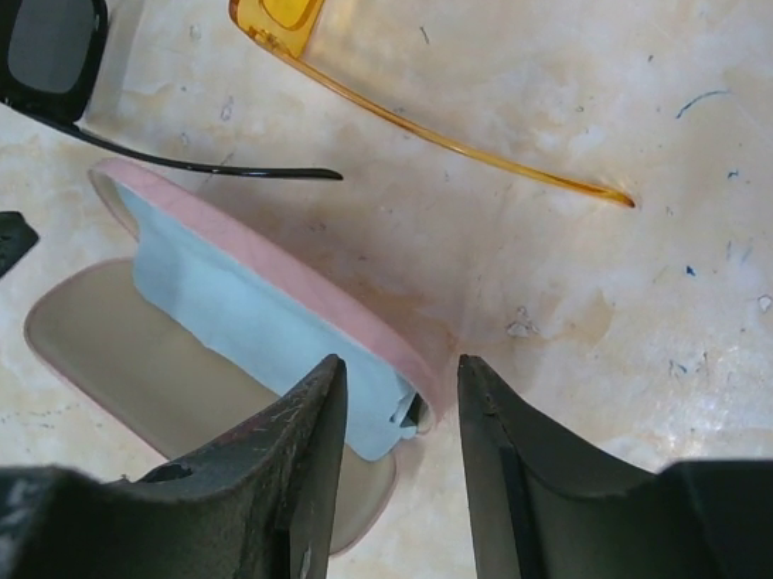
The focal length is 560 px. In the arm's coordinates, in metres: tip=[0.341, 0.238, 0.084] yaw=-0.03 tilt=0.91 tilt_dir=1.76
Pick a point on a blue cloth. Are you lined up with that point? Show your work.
Blue cloth: at (238, 314)
Spot straight below the gripper: (426, 356)
Gap right in the image ≈ -0.086 m
Gap up in the image ≈ 0.010 m
Image right, in the arm's axes = (cos(yaw), sin(yaw)) = (cos(-0.03), sin(-0.03)) = (1.000, -0.030)
Image up, in the arm's axes = (-sin(yaw), cos(yaw)) = (0.030, 1.000)
Move = gap right × image right + gap up × image up = -0.086 × (1.000, -0.030) + 0.010 × (0.030, 1.000) = (-0.086, 0.013) m
Goal = tip + move = (0.341, 0.238) + (-0.086, 0.013) = (0.255, 0.251) m
Distance to move = √((-0.086)² + 0.013²) = 0.087 m
Lined up (within 0.02 m)? 0.087 ≥ 0.02, so no
